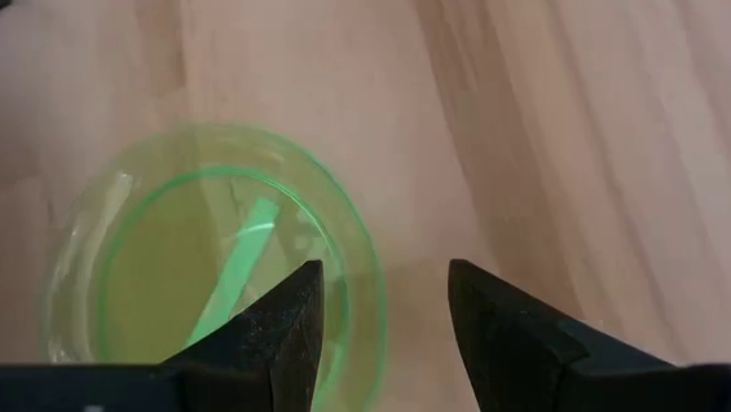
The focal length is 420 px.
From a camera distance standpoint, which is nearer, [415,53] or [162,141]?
[415,53]

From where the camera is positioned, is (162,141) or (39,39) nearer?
(162,141)

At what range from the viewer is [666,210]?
150mm

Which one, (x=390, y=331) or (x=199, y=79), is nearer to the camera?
(x=390, y=331)

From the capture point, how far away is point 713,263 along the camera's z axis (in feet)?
0.48

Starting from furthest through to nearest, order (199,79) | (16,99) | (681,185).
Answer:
(16,99) > (199,79) > (681,185)

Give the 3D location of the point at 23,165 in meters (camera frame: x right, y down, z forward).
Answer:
(-0.179, -0.021, 0.212)

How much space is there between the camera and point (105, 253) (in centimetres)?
19.6

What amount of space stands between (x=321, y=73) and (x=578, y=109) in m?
0.10

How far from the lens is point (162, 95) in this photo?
19.9 cm

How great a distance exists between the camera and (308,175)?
179 millimetres

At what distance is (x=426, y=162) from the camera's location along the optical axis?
0.555ft

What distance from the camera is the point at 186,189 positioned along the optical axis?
19.0 centimetres

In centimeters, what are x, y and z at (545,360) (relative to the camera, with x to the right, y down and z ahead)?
(2.7, 2.3, 6.5)

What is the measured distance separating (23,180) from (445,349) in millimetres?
225

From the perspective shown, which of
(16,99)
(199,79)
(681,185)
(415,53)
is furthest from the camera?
(16,99)

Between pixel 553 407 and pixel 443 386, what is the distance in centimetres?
10.4

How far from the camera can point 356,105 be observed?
0.583 feet

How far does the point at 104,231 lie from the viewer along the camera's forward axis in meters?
0.20

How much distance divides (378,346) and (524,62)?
0.409 feet

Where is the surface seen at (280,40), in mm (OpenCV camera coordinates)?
(-39, -75, 188)

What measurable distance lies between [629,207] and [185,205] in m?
0.18

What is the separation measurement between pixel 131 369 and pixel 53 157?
22.7 cm
